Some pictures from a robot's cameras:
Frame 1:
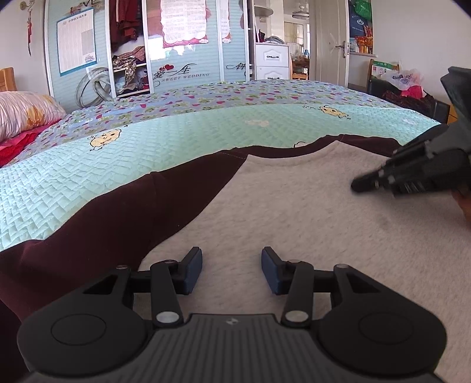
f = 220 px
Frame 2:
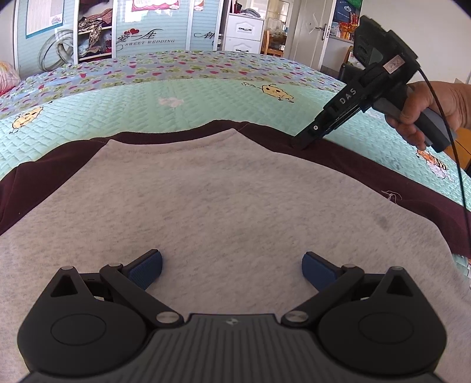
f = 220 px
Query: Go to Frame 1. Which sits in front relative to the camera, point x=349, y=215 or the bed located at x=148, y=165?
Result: Point x=349, y=215 is closer.
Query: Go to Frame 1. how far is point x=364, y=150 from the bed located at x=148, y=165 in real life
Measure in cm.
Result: That's roughly 30.2 cm.
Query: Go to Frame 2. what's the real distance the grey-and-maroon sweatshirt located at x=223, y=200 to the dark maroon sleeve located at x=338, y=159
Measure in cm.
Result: Approximately 14.2 cm.
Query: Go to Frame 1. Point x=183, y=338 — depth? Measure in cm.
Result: About 4.9 cm.
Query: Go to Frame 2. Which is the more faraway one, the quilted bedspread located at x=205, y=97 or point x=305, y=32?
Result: Looks like point x=305, y=32.
